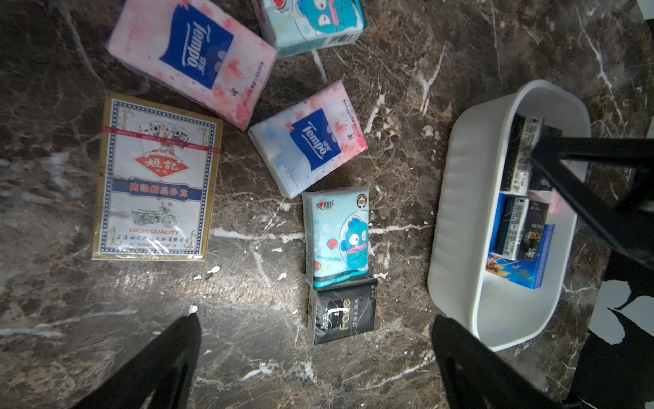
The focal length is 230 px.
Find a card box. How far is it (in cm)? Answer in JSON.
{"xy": [156, 177], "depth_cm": 13.6}
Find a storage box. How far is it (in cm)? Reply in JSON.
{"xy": [456, 212], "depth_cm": 23.0}
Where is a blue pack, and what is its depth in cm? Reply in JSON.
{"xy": [520, 269], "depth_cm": 27.4}
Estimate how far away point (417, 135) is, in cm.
23.7
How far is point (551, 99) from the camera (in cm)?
22.8
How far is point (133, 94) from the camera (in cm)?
14.1
